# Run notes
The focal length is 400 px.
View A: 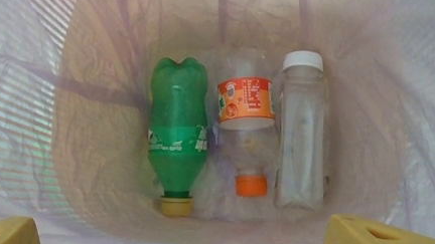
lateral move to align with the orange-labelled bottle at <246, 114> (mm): right by 65
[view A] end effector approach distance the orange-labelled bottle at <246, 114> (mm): 273
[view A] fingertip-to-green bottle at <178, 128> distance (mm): 309
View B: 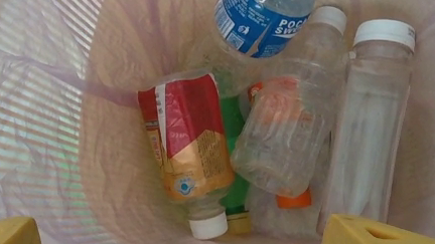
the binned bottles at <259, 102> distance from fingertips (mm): 232
